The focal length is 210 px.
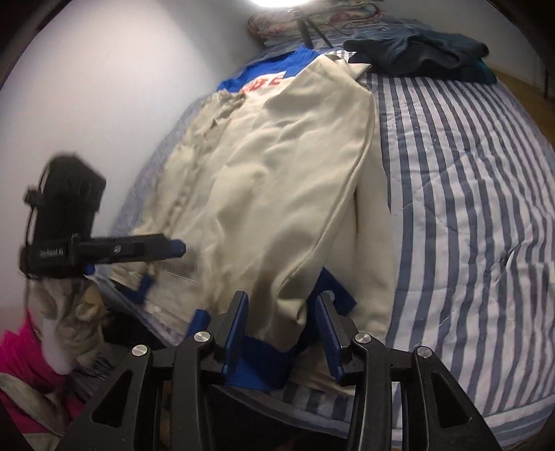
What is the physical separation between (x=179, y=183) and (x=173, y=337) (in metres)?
0.251

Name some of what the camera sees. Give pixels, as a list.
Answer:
- blue cuff [257, 368]
- white wall [104, 104]

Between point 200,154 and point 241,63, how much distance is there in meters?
0.895

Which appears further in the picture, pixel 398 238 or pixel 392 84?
pixel 392 84

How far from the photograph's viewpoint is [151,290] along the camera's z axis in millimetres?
259

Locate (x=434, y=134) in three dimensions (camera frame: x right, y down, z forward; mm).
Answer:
(182, -122, 177)

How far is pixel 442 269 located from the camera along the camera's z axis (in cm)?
12.1

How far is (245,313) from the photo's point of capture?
4.05 inches

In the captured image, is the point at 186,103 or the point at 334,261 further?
the point at 186,103

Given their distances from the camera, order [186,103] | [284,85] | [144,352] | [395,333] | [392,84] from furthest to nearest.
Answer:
[186,103]
[284,85]
[392,84]
[395,333]
[144,352]

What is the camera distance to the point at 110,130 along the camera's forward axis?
46.8 cm

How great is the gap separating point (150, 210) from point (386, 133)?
40.5 centimetres

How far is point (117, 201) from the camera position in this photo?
542 mm

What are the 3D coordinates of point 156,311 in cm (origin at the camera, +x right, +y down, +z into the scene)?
(-16.0, 9.7, 23.8)

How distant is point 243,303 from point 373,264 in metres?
0.096

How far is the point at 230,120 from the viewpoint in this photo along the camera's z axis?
381mm

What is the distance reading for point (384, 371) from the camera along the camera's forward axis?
5.5 centimetres

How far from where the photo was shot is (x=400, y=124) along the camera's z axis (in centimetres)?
20.6
